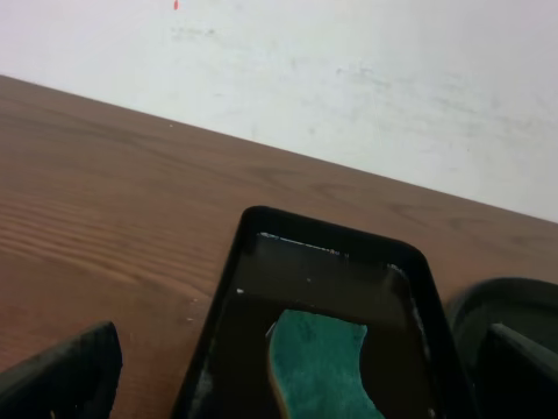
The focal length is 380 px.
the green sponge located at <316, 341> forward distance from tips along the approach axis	0.127 m
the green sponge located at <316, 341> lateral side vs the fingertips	Right
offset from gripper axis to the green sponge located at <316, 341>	Right 0.011 m / down 0.127 m
